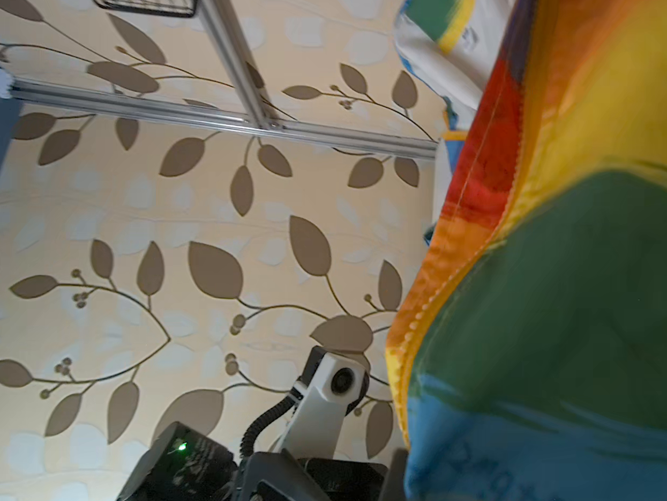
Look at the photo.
Prompt: Farther one, the spot at (356, 54) or the spot at (224, 391)?
Response: the spot at (224, 391)

Prompt: What's the distance to the spot at (265, 54) from the camera position? Report lengths in m. Round it.
Response: 0.71 m

Prompt: what is distance between the spot at (261, 129) and the spot at (356, 54)
Report lengths in m. Round it.
Response: 0.34 m

Prompt: Work out whether the spot at (84, 262) or the spot at (177, 44) is the more distant one.
Response: the spot at (84, 262)

Prompt: Estimate the camera's range to the spot at (261, 129). Report lengths in m. Round it.
Response: 0.92 m

Prompt: how far the spot at (265, 54) from the spot at (84, 262)
Report lengths in m. Round it.
Response: 0.57 m

Prompt: Could you work out the distance between the spot at (224, 391) and the spot at (219, 257)? Report lengths in m. Round it.
Response: 0.27 m

